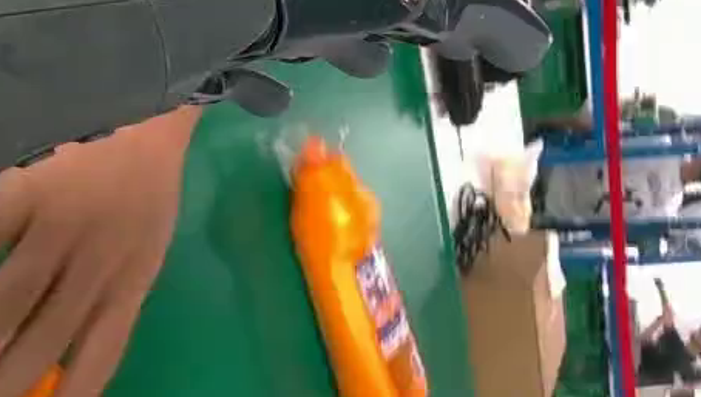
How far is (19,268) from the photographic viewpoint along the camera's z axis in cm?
25.2

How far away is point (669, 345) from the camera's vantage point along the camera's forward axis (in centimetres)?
316.4

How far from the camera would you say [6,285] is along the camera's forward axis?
251 millimetres

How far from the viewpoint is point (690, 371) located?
3128 millimetres
